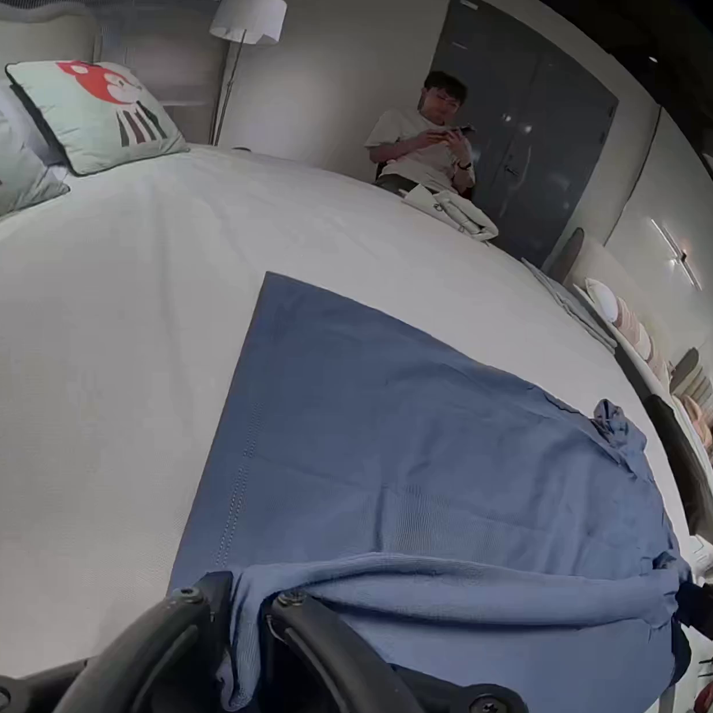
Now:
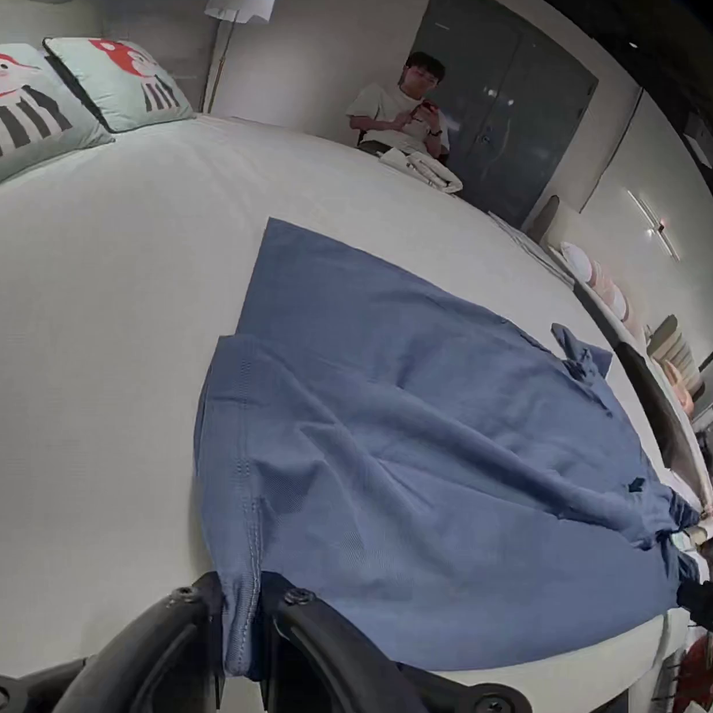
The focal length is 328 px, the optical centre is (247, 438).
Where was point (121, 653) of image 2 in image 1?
on the gripper
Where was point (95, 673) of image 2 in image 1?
on the gripper
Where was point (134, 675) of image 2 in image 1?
on the gripper
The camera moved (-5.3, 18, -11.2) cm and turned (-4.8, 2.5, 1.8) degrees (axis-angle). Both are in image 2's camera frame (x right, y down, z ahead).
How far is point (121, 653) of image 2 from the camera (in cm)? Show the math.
In image 1: it moves with the camera, so can't triangulate
Depth: about 6.2 cm
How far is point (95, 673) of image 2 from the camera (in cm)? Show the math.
In image 1: it moves with the camera, so can't triangulate
Depth: about 5.6 cm
